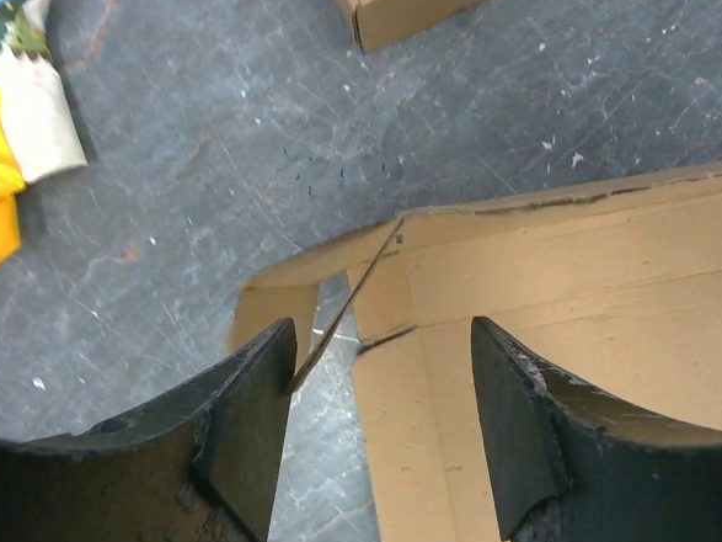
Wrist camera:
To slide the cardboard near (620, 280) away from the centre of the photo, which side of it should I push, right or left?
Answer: left
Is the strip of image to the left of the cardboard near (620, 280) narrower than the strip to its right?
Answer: no
